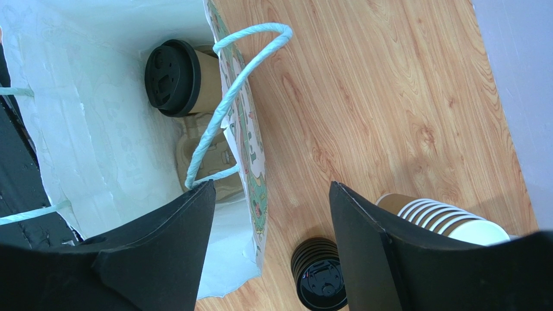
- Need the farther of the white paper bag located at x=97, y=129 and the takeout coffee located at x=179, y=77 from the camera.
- The farther one is the takeout coffee.
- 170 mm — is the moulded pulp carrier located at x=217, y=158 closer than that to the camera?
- No.
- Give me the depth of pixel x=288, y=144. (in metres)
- Its depth is about 0.456 m.
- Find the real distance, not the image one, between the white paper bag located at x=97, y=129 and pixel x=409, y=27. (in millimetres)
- Roughly 477 mm in a straight line.
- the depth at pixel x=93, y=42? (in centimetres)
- That's 24.3 cm.
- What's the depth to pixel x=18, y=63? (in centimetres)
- 17.2 cm from the camera.
